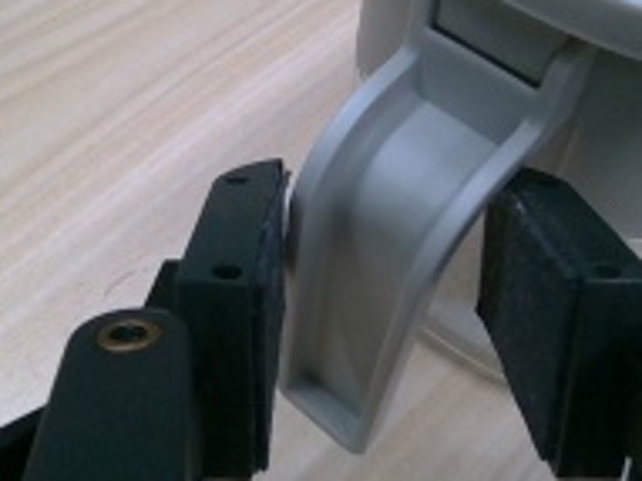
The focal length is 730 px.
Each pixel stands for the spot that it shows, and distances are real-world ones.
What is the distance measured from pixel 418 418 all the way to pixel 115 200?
98 mm

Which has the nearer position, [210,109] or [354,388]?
[354,388]

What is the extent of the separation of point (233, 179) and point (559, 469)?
5.8cm

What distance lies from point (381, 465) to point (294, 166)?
8.6 centimetres

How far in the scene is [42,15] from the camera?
235mm

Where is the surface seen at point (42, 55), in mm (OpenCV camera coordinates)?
(-86, -57, 225)

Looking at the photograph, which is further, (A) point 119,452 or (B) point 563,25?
(B) point 563,25

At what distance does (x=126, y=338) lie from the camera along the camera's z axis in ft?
0.250

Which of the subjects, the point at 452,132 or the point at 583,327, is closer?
the point at 583,327

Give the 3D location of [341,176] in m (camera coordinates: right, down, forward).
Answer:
(0.003, -0.009, 0.100)

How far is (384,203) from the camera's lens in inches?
3.90

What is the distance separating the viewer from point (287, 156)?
0.207 meters

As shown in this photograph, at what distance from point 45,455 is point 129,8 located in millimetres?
205

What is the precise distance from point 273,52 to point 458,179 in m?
0.144

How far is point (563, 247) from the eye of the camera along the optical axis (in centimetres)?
8.5

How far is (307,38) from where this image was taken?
233 millimetres

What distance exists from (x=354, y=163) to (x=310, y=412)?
0.052 m

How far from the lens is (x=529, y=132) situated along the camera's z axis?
9.4cm

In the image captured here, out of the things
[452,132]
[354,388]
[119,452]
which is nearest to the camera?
[119,452]

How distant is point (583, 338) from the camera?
3.15 inches

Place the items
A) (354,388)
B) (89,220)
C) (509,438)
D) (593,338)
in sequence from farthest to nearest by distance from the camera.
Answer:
(89,220)
(509,438)
(354,388)
(593,338)

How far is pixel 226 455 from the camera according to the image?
0.281 ft

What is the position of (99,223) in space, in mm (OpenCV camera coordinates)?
(-58, -4, 193)
